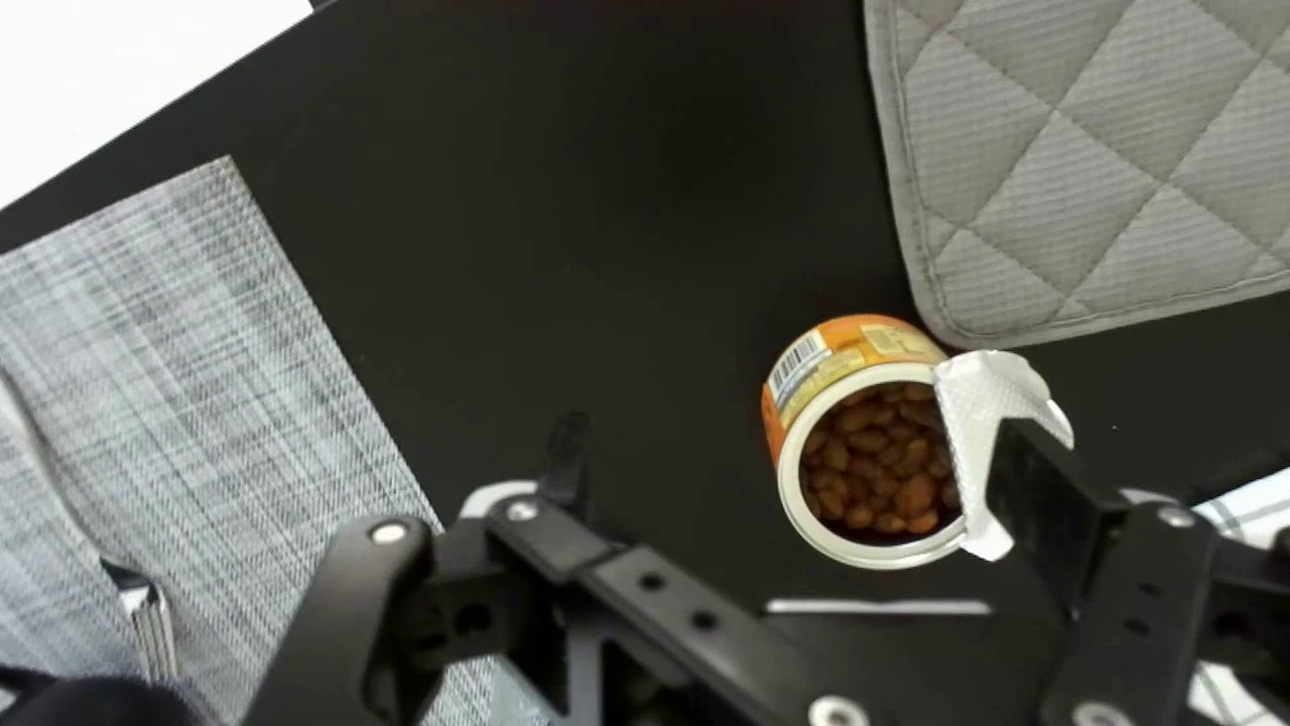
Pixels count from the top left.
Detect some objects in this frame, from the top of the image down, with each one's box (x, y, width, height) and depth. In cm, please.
gray quilted pot holder: [865, 0, 425, 347]; 28.7 cm
gray quilted pot holder: [0, 159, 533, 567]; 34.0 cm
orange can of beans: [761, 315, 204, 255]; 29.6 cm
silver fork: [0, 369, 177, 315]; 37.0 cm

